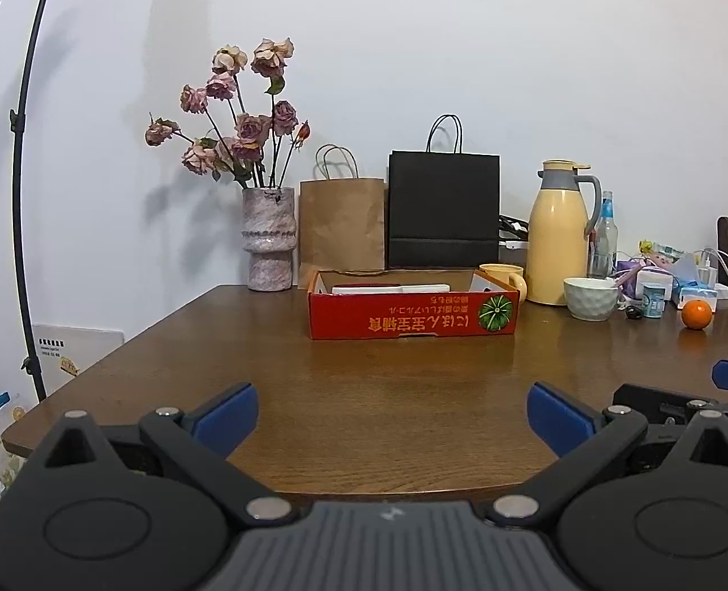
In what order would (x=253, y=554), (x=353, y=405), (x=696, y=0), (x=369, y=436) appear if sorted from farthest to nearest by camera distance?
(x=696, y=0)
(x=353, y=405)
(x=369, y=436)
(x=253, y=554)

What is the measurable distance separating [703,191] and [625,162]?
34.1 cm

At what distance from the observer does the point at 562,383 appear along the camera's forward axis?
0.455 meters

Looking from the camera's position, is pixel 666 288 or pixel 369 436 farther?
pixel 666 288

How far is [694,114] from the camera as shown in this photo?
3.055 ft

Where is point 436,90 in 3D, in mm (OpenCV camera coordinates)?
(176, -514, 958)

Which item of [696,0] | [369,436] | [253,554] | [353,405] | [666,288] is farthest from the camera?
[696,0]

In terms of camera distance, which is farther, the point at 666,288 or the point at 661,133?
the point at 661,133

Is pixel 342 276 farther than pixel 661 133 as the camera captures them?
No

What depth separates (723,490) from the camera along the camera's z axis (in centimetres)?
4.7

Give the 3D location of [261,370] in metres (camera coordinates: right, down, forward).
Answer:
(-0.127, 0.093, 0.510)

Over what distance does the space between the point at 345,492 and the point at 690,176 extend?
1.330 meters

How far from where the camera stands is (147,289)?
42.61 inches

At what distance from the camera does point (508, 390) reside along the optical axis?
0.449 meters

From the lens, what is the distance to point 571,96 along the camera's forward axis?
0.947m

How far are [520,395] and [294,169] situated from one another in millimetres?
794

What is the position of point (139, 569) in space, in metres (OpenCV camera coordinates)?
(-0.031, 0.037, 0.043)

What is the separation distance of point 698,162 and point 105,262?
1831 millimetres

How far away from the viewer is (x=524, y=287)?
77.0 cm

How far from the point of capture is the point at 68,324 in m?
1.109

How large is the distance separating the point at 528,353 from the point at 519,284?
0.253m

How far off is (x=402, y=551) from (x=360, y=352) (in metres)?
0.534

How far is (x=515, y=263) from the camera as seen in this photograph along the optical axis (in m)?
0.936
